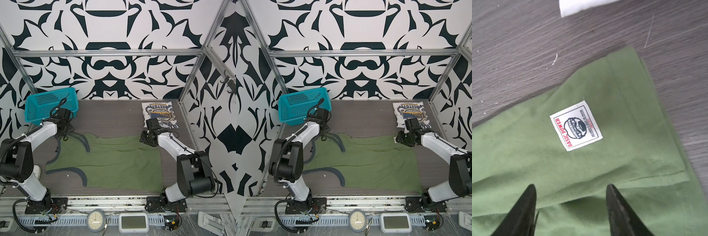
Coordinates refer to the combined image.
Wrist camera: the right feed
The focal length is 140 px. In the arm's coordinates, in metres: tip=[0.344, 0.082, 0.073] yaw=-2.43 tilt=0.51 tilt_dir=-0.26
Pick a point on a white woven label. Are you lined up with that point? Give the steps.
White woven label: pixel (576, 126)
Going straight down, the gripper lands at: (589, 157)
Offset right in the image ≈ -0.013 m
Offset up in the image ≈ 0.030 m
Image right, in the arm's axes = (cos(yaw), sin(yaw)) = (cos(-2.43), sin(-2.43)) = (-0.757, -0.653)
Image up, in the arm's axes = (-sin(yaw), cos(yaw)) = (0.653, -0.757)
Move = offset right × image right + offset up × image up = -0.013 × (-0.757, -0.653) + 0.030 × (0.653, -0.757) = (0.029, -0.014) m
New position = tip + move = (0.344, 0.082) + (0.029, -0.014) = (0.373, 0.068) m
Length of the move = √(0.029² + (-0.014)²) = 0.032 m
Lined up (within 0.02 m)? 0.032 ≥ 0.02, so no
